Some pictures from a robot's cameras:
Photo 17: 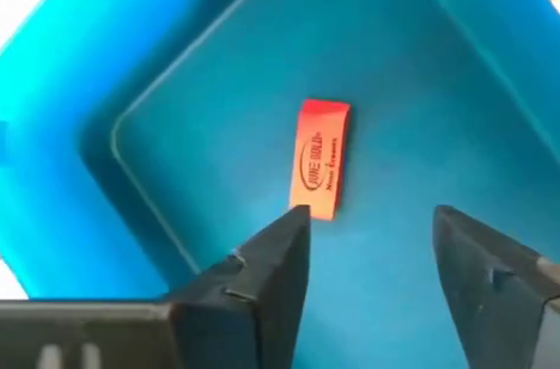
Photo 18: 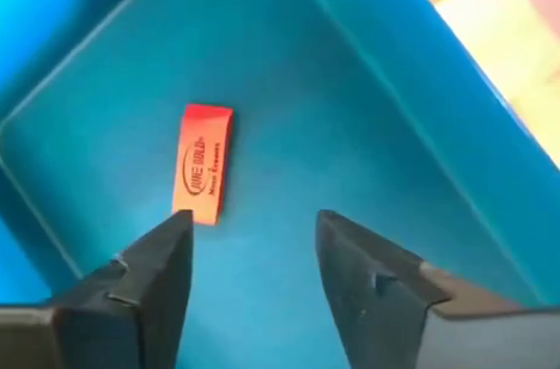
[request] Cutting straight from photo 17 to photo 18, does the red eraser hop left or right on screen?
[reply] left
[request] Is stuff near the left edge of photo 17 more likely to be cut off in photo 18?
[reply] yes
